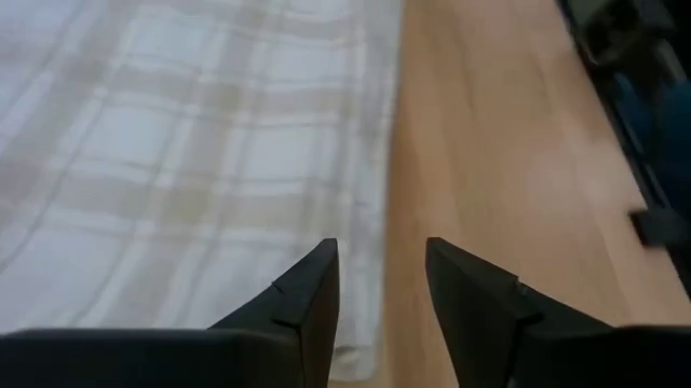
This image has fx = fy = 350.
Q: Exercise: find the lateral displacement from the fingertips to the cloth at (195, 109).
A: Left 10.2 centimetres.
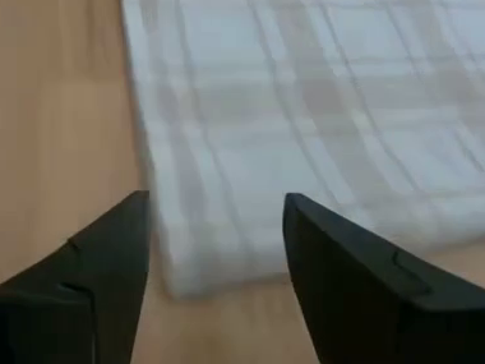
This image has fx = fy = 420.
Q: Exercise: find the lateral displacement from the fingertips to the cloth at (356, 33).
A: Right 7.9 centimetres.
